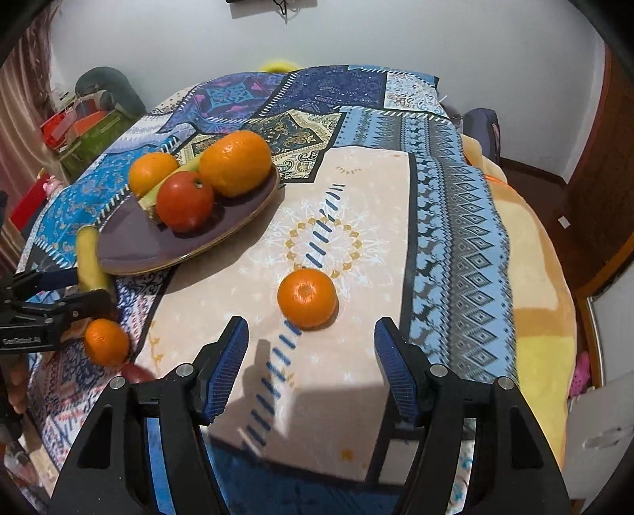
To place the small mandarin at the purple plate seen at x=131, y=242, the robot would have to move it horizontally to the left in the image.
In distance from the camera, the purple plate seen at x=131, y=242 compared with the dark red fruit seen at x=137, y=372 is farther.
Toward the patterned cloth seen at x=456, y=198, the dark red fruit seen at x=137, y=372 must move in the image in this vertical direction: up.
